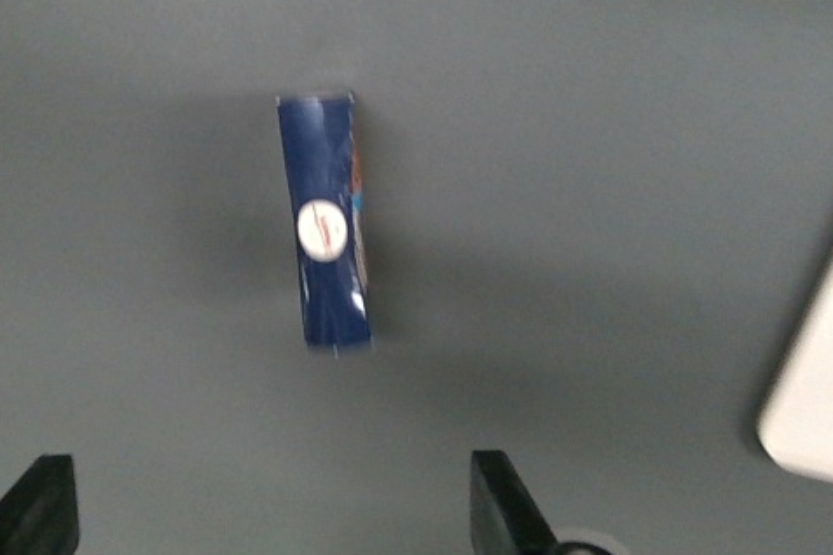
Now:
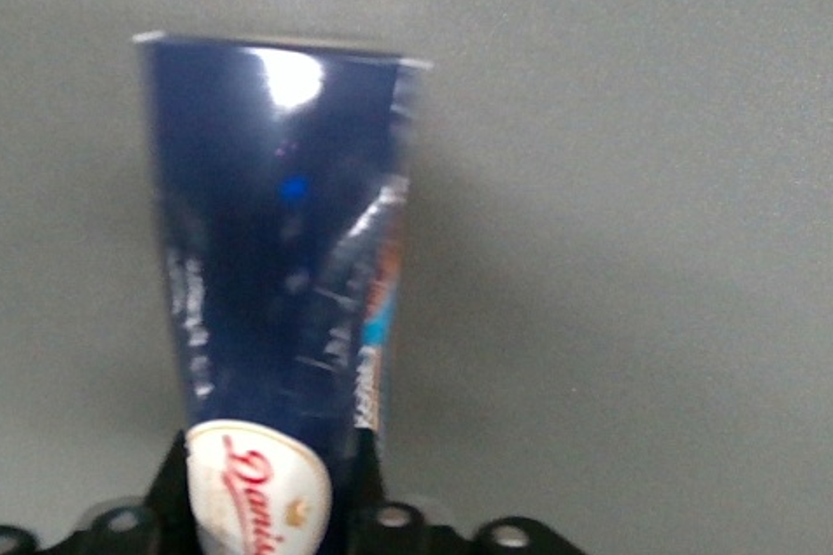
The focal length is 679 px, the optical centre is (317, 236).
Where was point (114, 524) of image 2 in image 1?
on the gripper
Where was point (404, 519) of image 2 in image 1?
on the gripper
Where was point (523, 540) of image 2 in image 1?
on the gripper
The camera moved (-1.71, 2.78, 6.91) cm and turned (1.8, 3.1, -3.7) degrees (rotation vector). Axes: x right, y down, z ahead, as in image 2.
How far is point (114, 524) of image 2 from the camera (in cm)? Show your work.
Match in image 1: it moves with the camera, so can't triangulate
Depth ~ 11.5 cm
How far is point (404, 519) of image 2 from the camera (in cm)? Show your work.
Match in image 1: it moves with the camera, so can't triangulate
Depth ~ 11.3 cm
